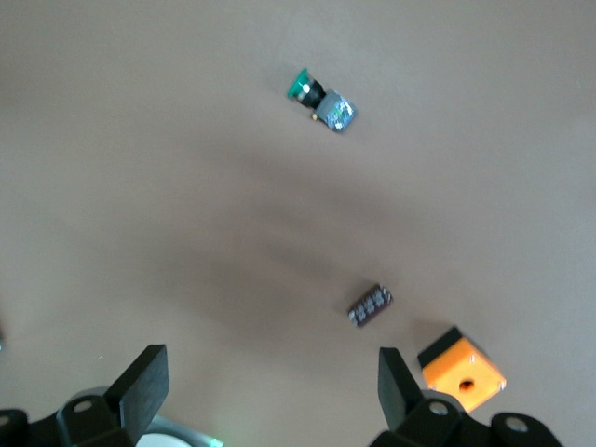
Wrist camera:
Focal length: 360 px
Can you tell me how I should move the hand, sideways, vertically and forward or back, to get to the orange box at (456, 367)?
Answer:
21.9cm right, 16.1cm down, 28.6cm forward
